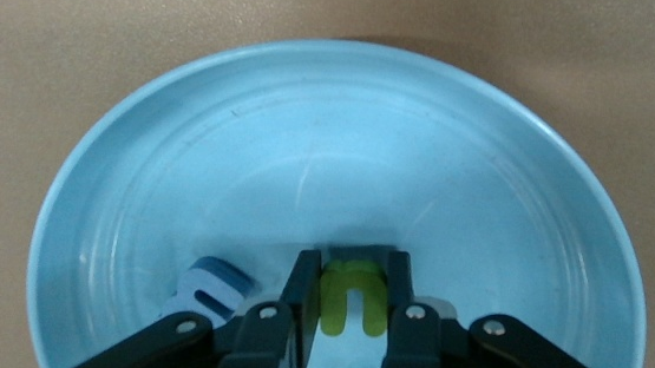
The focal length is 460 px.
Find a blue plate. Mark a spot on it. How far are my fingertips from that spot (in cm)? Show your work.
Where the fingertips would meet: pixel (352, 294), depth ≈ 16.4 cm
Blue plate: pixel (263, 152), depth ≈ 15.6 cm
Forward = object depth − fingertip depth = 15.6 − 16.4 = -0.8 cm
Right of the fingertips ≈ -3.0 cm
Down from the fingertips ≈ -5.2 cm
Distance = √(forward² + right² + down²) = √((-0.8)² + (-3.0)² + (-5.2)²) = 6.1 cm
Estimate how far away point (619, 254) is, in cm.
13.5
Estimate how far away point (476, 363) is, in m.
0.11
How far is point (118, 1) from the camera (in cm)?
15.2
